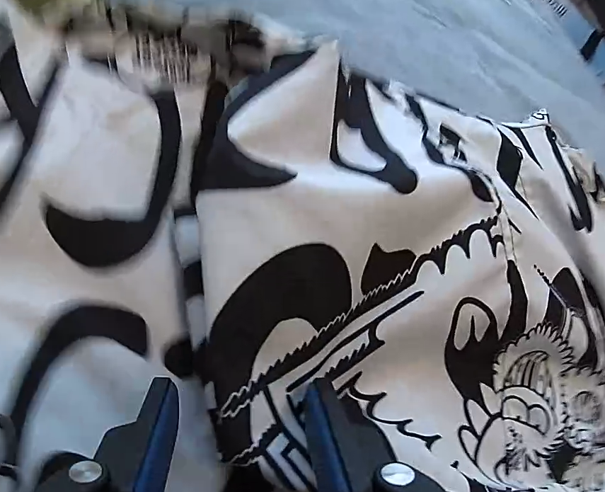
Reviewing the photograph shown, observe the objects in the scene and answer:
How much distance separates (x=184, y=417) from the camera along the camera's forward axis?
11.9 cm

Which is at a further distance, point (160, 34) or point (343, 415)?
point (160, 34)

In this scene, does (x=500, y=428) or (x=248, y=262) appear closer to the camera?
(x=248, y=262)

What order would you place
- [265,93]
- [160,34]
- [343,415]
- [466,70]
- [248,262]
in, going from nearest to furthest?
[343,415], [248,262], [265,93], [160,34], [466,70]

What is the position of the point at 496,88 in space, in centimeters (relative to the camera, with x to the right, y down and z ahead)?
(17.4, -13.9, 34.1)

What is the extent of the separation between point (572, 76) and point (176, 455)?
69.2 cm

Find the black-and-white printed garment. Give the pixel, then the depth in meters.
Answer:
(95, 198), 0.137 meters

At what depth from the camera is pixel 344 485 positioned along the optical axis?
0.08m

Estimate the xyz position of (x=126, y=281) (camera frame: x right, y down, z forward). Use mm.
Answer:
(-55, 11, 130)

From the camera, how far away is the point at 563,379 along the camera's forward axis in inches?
7.08

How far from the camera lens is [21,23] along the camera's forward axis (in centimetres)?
14.3

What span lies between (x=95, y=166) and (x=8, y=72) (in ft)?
0.19

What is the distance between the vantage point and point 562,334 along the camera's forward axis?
0.594 feet

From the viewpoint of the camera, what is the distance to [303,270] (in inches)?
4.96

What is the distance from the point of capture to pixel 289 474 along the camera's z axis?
109 millimetres

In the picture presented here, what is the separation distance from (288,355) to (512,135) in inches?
8.53

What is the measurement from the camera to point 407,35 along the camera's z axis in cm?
30.7

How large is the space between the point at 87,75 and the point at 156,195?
0.07 m
